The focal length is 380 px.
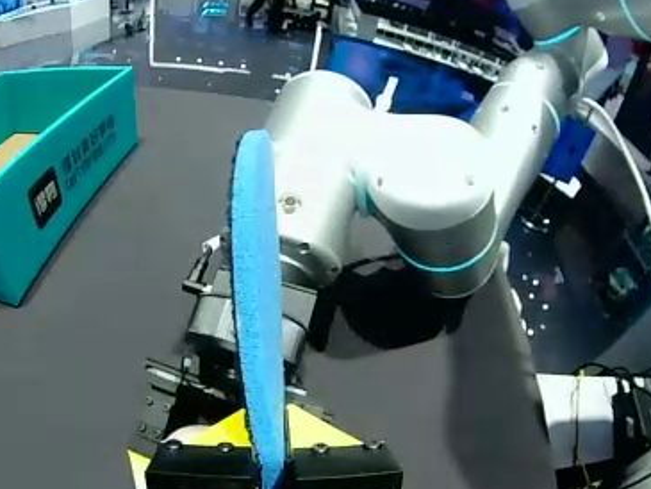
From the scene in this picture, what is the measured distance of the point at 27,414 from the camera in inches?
9.20

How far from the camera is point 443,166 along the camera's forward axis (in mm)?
266

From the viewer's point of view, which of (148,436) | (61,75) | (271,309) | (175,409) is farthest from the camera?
(61,75)

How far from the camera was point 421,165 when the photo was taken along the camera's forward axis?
27.0 centimetres

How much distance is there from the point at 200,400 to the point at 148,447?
5.2cm

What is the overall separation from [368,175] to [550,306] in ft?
5.871

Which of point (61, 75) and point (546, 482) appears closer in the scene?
point (546, 482)

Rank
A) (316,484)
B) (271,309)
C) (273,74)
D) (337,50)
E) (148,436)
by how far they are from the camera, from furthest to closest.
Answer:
1. (273,74)
2. (337,50)
3. (148,436)
4. (271,309)
5. (316,484)

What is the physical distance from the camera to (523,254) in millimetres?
1906

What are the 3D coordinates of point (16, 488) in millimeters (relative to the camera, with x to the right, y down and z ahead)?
(-253, 200, 183)

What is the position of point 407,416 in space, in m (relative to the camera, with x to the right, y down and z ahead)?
(0.081, 0.162, 0.329)

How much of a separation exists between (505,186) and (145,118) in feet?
2.084

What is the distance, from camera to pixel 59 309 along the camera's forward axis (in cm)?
32.2

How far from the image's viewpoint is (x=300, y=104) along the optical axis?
0.307m

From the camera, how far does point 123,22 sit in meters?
4.205

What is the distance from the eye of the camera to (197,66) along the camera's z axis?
3.378m

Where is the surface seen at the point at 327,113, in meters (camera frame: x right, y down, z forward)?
(0.003, -0.109, 0.301)

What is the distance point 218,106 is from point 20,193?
50.9 cm

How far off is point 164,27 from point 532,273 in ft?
16.611

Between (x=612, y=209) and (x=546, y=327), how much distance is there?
1846 mm

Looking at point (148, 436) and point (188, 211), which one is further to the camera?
point (188, 211)

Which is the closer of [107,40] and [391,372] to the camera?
[391,372]

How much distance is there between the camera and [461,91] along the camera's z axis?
1.942m
